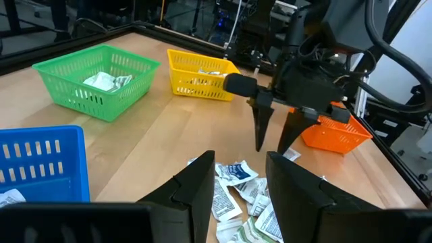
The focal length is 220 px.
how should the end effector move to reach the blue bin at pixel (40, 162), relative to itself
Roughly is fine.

That's 18 cm left, 5 cm down and 8 cm forward.

